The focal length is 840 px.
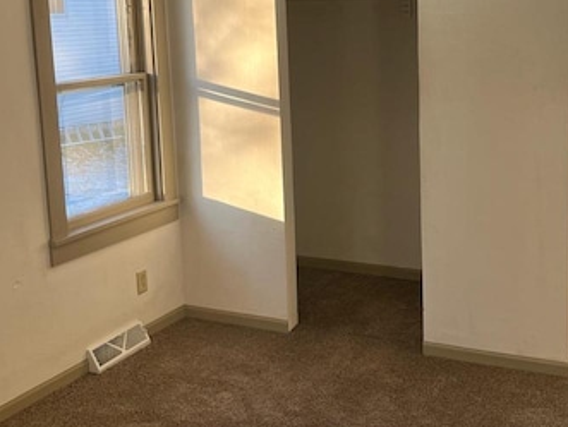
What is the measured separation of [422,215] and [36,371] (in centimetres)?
182

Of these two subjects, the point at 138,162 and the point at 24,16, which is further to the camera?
the point at 138,162

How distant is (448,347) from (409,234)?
125 centimetres

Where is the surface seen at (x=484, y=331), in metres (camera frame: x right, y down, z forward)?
(0.92, 0.54, 3.80)

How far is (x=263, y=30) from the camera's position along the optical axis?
4002mm

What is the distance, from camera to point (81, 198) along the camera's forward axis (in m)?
3.97

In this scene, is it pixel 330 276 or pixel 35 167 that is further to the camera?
pixel 330 276

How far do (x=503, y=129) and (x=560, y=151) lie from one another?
259 mm

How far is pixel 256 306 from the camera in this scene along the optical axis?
440 centimetres

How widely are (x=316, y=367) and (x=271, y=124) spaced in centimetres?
119

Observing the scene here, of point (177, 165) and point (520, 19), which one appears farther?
point (177, 165)

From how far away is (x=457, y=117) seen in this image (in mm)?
3625

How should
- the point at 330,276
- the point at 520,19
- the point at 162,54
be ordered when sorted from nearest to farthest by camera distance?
the point at 520,19
the point at 162,54
the point at 330,276

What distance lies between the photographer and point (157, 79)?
4220 mm

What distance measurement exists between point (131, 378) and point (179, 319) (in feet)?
2.29

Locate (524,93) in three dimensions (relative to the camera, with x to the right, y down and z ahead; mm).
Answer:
(1019, -508, 3452)

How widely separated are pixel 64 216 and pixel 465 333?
1877 millimetres

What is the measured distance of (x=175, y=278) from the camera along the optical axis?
454 centimetres

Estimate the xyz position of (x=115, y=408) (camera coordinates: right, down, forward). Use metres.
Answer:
(-0.70, 0.81, 3.64)

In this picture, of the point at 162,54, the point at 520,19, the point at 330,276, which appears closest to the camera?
the point at 520,19

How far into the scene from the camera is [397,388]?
3.65 m

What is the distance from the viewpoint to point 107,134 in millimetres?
4091

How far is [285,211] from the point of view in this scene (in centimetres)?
421
